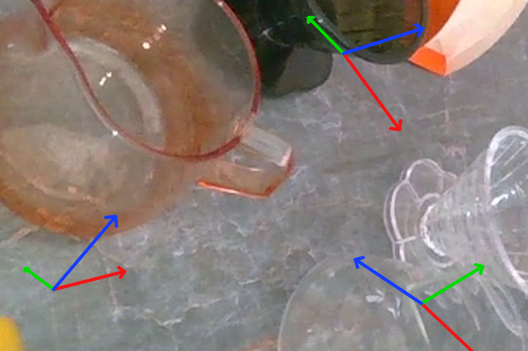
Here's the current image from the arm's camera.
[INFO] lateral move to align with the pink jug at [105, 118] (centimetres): 7.1 to the left
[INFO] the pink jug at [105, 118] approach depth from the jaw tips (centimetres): 10.8
